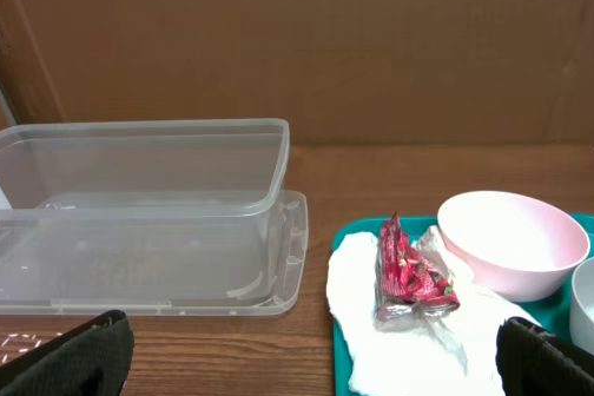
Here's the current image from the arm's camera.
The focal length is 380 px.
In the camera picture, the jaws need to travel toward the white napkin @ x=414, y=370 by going down.
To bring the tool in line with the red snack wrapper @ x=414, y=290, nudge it right.
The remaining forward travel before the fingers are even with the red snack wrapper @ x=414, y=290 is 0.166 m.
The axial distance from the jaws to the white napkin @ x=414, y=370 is 0.105 m.
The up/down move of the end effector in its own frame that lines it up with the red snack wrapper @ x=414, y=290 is 0.125 m down.
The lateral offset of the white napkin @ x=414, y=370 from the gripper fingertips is 0.064 m to the right.
